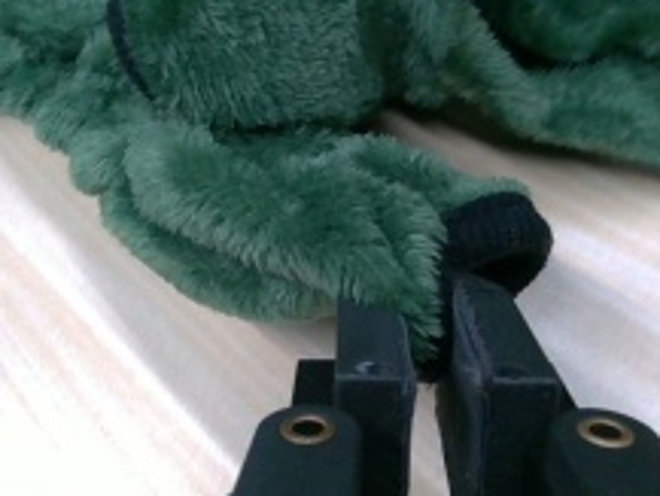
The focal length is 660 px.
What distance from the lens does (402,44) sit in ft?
0.512

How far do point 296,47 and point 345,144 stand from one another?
0.025 m

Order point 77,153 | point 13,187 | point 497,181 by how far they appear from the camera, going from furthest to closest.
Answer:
1. point 13,187
2. point 77,153
3. point 497,181

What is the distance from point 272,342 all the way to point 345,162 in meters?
0.056

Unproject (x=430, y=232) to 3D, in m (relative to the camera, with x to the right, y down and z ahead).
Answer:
(0.015, -0.002, 0.101)

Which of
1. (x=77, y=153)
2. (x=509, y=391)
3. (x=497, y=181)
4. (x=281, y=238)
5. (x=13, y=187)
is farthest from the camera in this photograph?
(x=13, y=187)

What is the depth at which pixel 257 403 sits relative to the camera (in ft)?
0.491

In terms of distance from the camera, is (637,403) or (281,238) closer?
(281,238)

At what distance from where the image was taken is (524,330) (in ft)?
0.265

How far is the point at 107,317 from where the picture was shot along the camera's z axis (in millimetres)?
169

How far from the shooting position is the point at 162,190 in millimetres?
108

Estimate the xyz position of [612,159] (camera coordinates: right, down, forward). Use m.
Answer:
(0.074, -0.023, 0.171)

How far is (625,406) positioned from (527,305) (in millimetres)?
30

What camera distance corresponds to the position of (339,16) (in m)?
0.141

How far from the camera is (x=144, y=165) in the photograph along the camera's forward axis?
11.2 cm

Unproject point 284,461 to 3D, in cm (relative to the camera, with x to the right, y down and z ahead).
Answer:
(-0.4, 2.1, 6.4)

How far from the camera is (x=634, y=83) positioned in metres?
0.163

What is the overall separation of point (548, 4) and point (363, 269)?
109 millimetres

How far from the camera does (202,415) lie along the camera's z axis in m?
0.150

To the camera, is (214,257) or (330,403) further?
(214,257)

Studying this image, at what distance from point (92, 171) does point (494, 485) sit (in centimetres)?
10.6

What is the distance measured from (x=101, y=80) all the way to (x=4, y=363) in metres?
0.074
